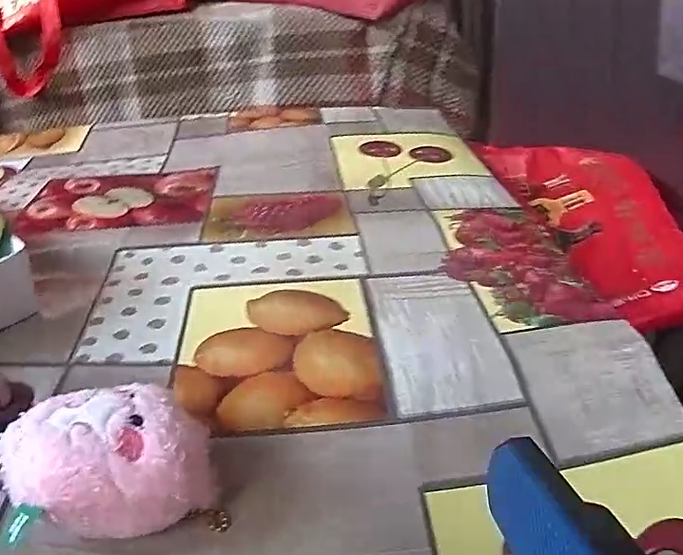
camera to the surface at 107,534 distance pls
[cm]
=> 16.6
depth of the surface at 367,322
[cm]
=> 29.9
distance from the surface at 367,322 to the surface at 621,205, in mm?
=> 459
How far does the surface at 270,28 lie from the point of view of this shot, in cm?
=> 68.4
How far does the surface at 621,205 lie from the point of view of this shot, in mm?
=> 620
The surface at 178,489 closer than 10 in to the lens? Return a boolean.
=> true
